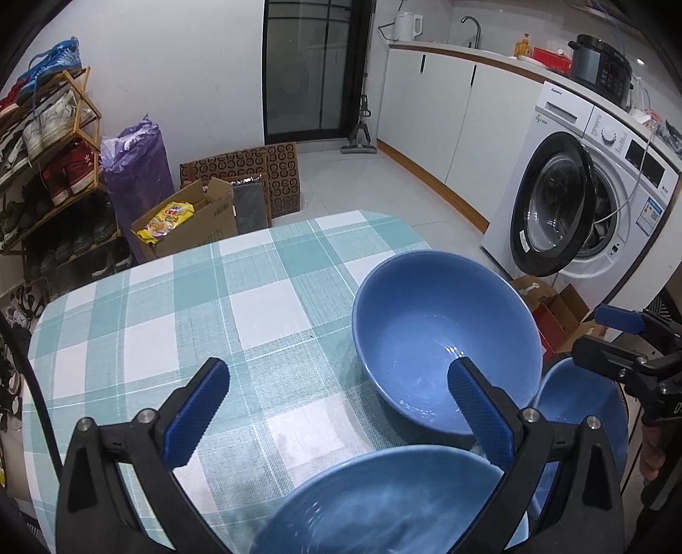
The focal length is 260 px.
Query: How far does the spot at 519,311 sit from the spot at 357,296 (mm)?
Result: Somewhere around 156mm.
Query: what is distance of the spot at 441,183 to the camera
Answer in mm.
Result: 1345mm or so.
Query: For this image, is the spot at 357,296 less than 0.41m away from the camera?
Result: yes
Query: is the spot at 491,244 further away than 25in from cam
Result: yes
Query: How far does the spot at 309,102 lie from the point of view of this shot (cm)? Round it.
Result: Looks like 142cm.
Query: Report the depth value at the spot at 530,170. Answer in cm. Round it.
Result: Close to 70cm.
